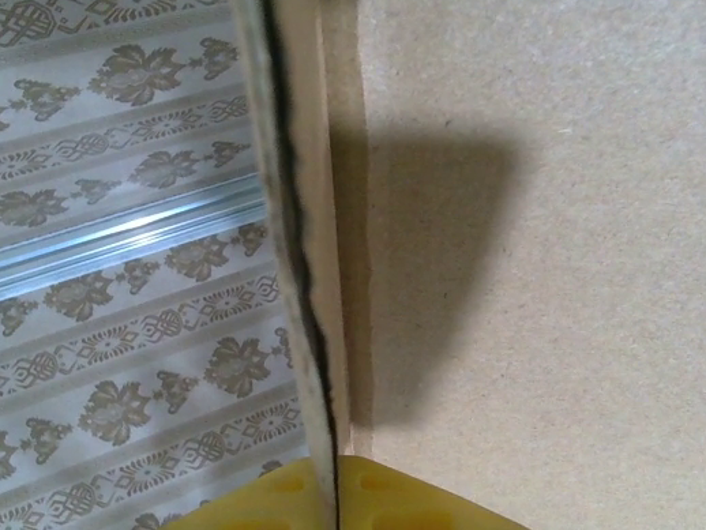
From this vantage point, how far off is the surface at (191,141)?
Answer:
51.1 centimetres
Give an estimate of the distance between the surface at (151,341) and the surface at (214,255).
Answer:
12.0 centimetres
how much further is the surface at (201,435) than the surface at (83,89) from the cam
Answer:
15.3 centimetres
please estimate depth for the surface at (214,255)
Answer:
61.2 centimetres
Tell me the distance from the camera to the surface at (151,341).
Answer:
56.7 centimetres
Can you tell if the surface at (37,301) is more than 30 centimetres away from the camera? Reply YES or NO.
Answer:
YES
